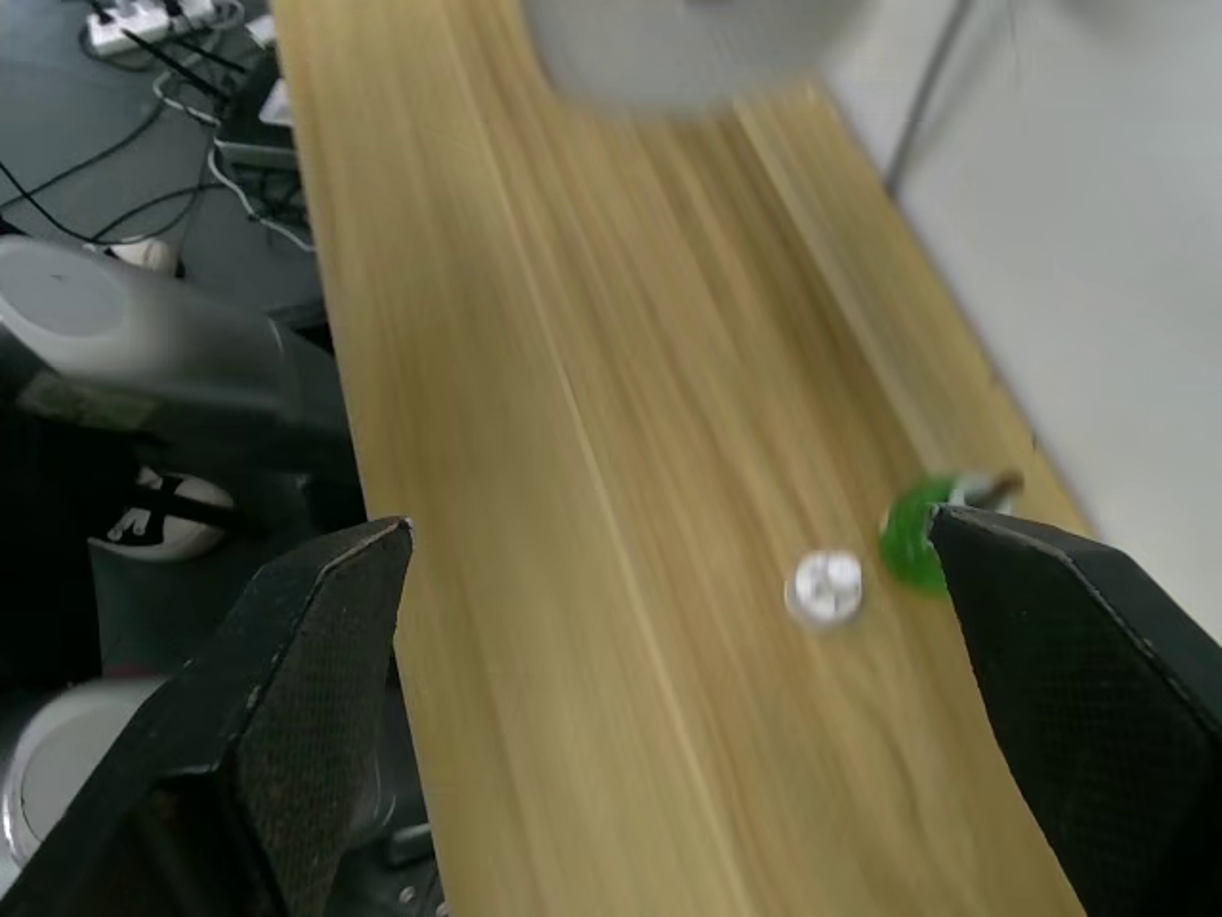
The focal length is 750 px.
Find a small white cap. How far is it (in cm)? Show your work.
Position in the image: (825, 587)
Opposite edges: (787, 588), (862, 588)
Apparent size = 862 − 787 = 75 px
Physical size ≈ 3.1 cm
Depth = focal length × physical size / apparent size = 750 × 3.1 / 75 = 31.0 cm
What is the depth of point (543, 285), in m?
0.365
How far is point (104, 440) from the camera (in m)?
0.415
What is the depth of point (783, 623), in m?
0.307
